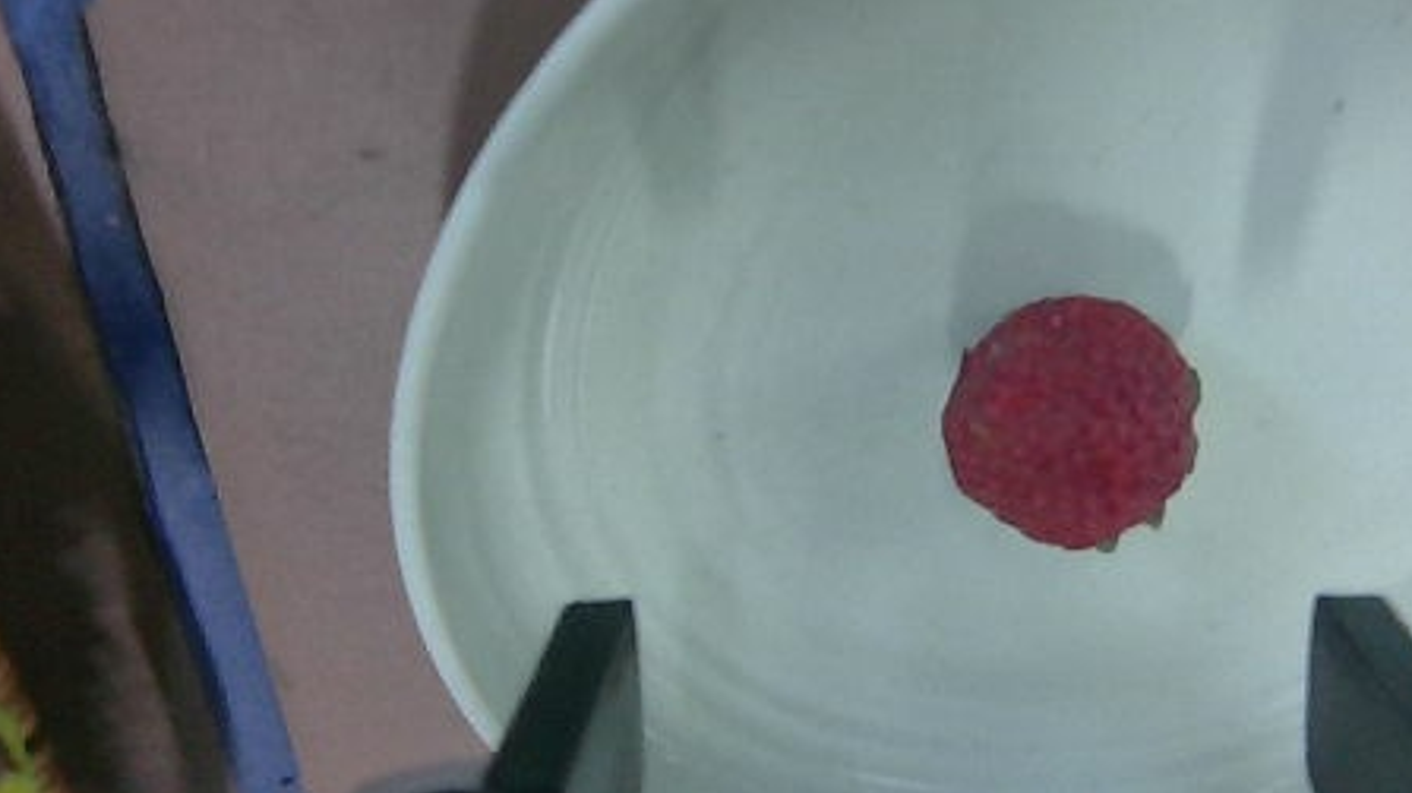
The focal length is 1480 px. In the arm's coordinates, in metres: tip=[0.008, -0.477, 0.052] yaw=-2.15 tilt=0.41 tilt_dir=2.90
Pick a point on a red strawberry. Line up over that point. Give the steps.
Red strawberry: pixel (1072, 399)
Spot straight below the gripper: (912, 404)
Error right in the image ≈ 0.020 m
Error up in the image ≈ 0.004 m
Image right, in the arm's axes = (cos(yaw), sin(yaw)) = (cos(-2.15), sin(-2.15)) = (-0.547, -0.837)
Image up, in the arm's axes = (-sin(yaw), cos(yaw)) = (0.837, -0.547)
Move = error right × image right + error up × image up = 0.020 × (-0.547, -0.837) + 0.004 × (0.837, -0.547) = (-0.008, -0.019) m
Goal = tip + move = (0.008, -0.477) + (-0.008, -0.019) = (0.000, -0.496) m
Distance to move = √((-0.008)² + (-0.019)²) = 0.021 m
Lined up to begin with (within 0.02 m)? 0.021 ≥ 0.02, so no
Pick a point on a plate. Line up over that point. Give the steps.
Plate: pixel (1359, 4)
Spot straight below the gripper: (912, 404)
Error right in the image ≈ 0.053 m
Error up in the image ≈ 0.052 m
Image right, in the arm's axes = (cos(yaw), sin(yaw)) = (cos(-2.15), sin(-2.15)) = (-0.547, -0.837)
Image up, in the arm's axes = (-sin(yaw), cos(yaw)) = (0.837, -0.547)
Move = error right × image right + error up × image up = 0.053 × (-0.547, -0.837) + 0.052 × (0.837, -0.547) = (0.015, -0.073) m
Goal = tip + move = (0.008, -0.477) + (0.015, -0.073) = (0.023, -0.550) m
Distance to move = √(0.015² + (-0.073)²) = 0.075 m
Lined up to begin with (within 0.02 m)? 0.075 ≥ 0.02, so no
